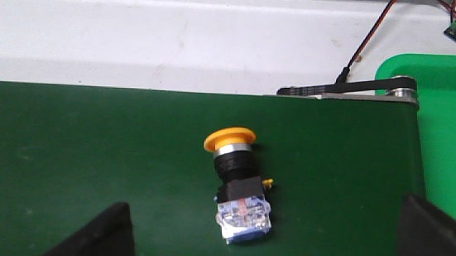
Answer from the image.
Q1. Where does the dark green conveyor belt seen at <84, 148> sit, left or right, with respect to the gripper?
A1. Going by the photo, left.

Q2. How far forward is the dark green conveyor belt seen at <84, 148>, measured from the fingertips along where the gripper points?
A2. It's 19 cm.

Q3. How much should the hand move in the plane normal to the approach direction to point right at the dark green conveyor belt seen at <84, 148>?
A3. Move 14 cm to the left and 6 cm down.

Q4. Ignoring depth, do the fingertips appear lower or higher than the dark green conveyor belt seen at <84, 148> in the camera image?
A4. In the camera image, the fingertips appear lower than the dark green conveyor belt seen at <84, 148>.

